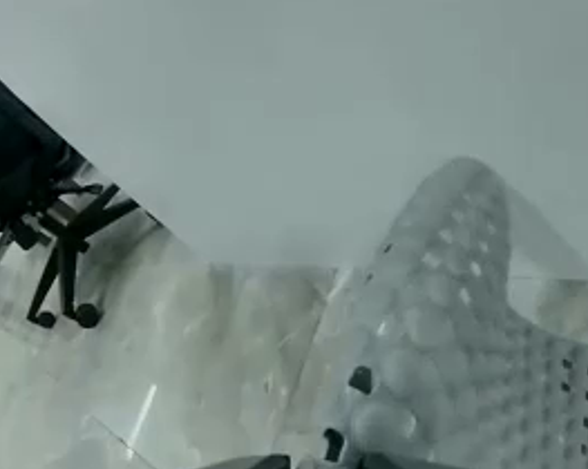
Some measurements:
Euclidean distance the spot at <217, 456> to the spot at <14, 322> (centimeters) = 168.6
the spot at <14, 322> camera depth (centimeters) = 145.4
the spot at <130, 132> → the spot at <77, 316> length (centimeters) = 68.3
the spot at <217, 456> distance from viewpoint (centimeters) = 42.4
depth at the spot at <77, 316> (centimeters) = 85.9
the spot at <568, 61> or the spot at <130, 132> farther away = spot at <130, 132>
